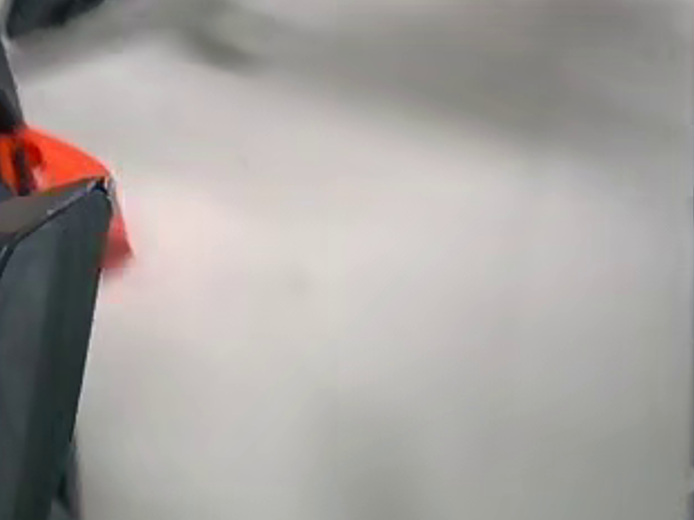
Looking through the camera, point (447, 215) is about 261 mm away.
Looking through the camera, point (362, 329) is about 236 mm away.
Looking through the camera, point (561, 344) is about 239 mm away.
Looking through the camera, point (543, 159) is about 278 mm away.
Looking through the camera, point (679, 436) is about 227 mm away.
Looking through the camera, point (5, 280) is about 73 mm away.
